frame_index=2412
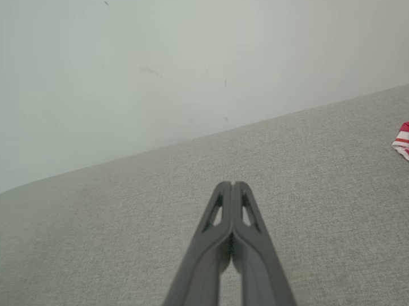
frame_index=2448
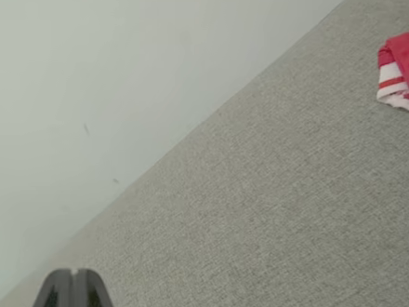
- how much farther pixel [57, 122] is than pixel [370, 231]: 43 cm
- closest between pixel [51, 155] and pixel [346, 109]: pixel [346, 109]
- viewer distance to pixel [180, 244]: 30 cm
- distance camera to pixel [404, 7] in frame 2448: 35 cm
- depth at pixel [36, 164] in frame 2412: 91 cm
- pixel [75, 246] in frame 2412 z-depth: 32 cm
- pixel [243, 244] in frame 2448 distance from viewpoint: 26 cm
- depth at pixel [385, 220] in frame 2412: 20 cm
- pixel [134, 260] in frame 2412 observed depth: 27 cm
